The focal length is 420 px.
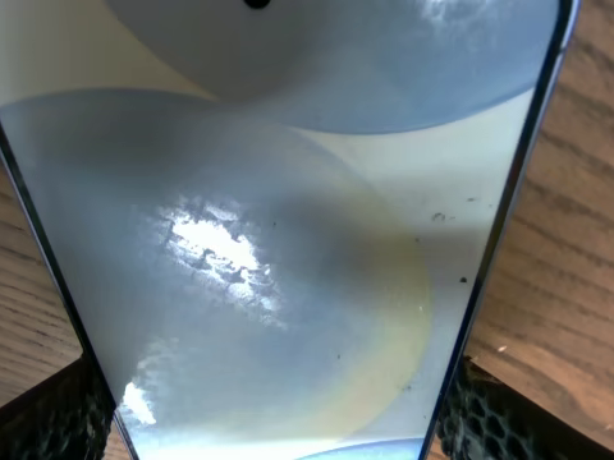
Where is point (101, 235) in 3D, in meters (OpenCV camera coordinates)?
(-0.034, 0.001, 0.066)

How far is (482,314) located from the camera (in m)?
0.094

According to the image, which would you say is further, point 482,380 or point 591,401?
point 591,401

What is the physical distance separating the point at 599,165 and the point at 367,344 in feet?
0.172

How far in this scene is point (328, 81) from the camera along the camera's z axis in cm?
5.6

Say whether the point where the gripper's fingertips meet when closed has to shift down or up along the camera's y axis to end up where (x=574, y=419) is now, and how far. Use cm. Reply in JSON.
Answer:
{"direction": "down", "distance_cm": 2.0}

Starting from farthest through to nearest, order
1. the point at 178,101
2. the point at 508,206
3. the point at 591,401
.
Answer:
1. the point at 591,401
2. the point at 508,206
3. the point at 178,101

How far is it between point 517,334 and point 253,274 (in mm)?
66

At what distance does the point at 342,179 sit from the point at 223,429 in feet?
0.215

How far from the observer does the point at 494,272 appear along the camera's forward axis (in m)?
0.088

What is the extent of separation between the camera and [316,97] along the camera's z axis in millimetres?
57

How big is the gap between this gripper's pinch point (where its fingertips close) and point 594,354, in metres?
0.077

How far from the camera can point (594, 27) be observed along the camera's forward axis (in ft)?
0.206

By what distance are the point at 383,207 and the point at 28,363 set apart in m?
0.089

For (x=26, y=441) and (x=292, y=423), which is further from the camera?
(x=292, y=423)

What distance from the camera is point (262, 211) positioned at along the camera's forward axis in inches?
2.57

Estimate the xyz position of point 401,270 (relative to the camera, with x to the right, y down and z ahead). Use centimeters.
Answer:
(1.6, 0.7, 7.3)

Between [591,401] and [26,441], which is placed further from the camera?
[591,401]

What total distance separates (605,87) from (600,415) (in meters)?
0.098

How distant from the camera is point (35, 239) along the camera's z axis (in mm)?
74

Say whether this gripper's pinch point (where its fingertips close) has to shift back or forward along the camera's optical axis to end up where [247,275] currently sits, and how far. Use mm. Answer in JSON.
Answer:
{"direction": "back", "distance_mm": 24}

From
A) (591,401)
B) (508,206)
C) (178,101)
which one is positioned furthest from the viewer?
(591,401)

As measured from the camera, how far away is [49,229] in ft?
0.214

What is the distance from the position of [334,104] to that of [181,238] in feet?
0.105

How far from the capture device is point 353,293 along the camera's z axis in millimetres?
75

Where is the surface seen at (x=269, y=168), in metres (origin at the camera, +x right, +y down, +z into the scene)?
(-0.006, -0.009, 0.062)

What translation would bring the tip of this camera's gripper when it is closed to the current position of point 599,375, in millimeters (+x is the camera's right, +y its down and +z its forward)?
(81, 3, 15)
